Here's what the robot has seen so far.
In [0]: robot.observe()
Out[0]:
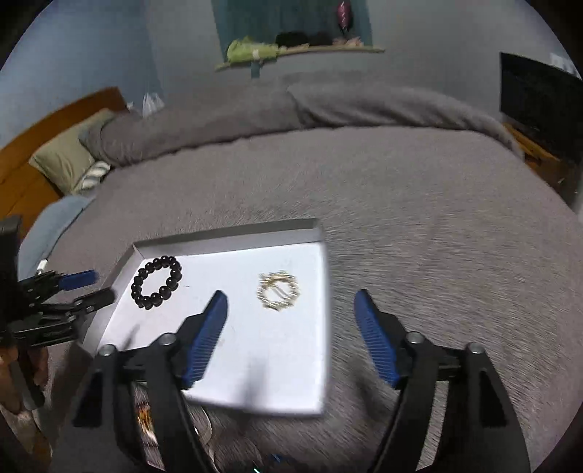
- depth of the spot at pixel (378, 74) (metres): 0.92
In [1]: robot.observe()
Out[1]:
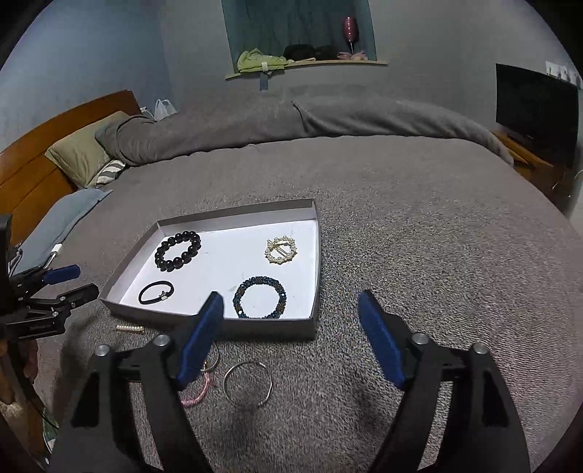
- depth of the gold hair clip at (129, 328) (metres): 0.22
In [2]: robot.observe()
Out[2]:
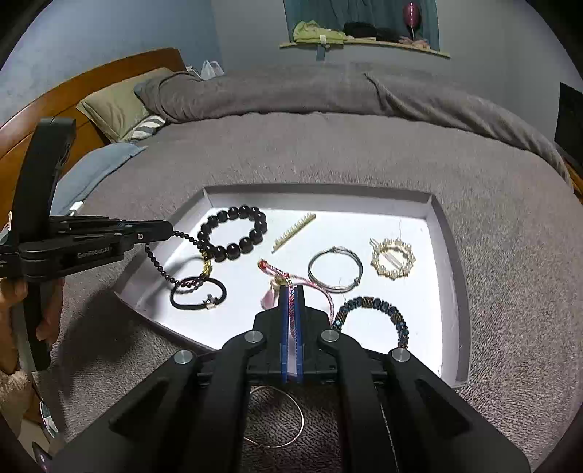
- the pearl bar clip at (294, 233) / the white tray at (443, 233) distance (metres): 0.15
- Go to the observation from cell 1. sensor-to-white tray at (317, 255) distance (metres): 0.25
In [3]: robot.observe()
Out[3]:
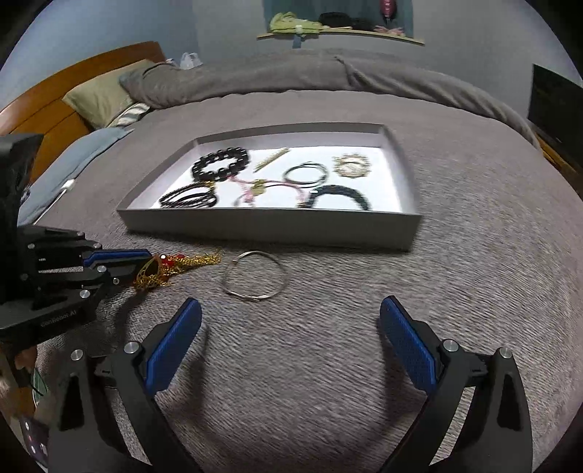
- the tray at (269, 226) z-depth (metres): 0.16
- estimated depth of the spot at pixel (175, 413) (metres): 0.09
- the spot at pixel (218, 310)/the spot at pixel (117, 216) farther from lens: spot at pixel (117, 216)
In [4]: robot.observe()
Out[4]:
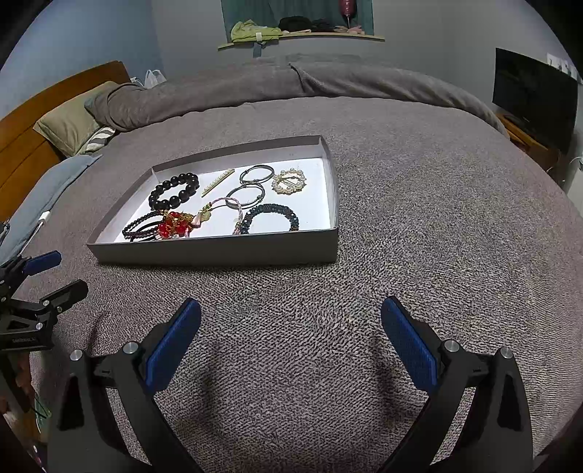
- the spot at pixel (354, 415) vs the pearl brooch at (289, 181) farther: pearl brooch at (289, 181)
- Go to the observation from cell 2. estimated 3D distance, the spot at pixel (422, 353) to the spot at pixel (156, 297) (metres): 0.25
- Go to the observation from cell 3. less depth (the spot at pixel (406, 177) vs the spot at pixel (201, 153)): spot at pixel (406, 177)
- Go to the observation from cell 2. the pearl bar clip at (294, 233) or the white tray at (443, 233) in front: white tray
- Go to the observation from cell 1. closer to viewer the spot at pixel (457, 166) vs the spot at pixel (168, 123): spot at pixel (457, 166)
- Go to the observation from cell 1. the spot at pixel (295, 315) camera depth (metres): 0.21
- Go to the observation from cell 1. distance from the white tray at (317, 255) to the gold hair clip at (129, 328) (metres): 0.26
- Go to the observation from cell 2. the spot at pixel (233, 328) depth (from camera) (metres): 0.17
